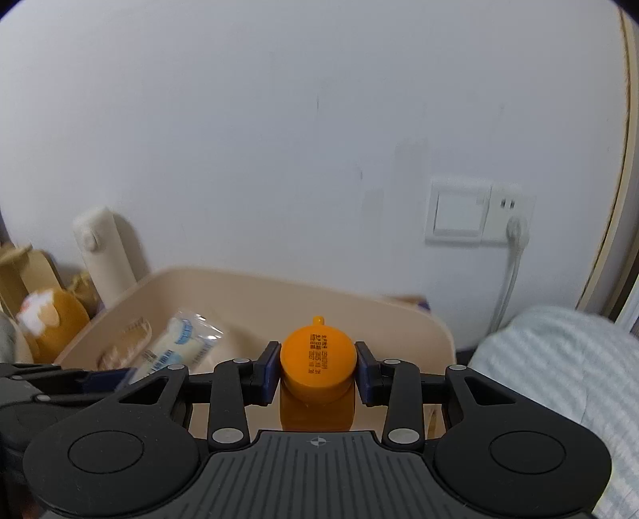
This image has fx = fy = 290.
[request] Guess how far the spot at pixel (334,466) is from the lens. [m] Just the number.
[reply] 0.049
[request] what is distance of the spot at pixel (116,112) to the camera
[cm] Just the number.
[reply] 27.5
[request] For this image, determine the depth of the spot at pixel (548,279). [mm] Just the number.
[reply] 436
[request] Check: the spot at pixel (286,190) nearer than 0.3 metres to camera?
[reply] No.
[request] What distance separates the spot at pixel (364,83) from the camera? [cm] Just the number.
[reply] 28.1
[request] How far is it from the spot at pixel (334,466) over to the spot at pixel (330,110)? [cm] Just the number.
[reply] 33.9
